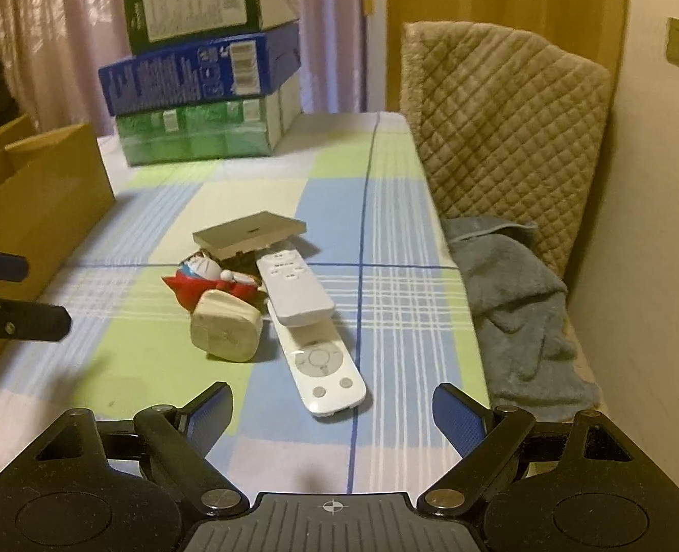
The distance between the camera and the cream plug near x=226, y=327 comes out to 9.9 inches.
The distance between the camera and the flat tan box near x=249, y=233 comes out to 13.5 inches.
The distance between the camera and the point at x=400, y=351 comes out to 10.8 inches.
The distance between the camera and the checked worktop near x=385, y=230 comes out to 15.5 inches.
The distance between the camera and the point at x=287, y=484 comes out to 7.8 inches.
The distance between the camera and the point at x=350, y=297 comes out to 12.6 inches.
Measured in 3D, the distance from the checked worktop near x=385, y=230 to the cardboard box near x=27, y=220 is 15.4 inches.
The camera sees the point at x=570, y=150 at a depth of 24.5 inches.
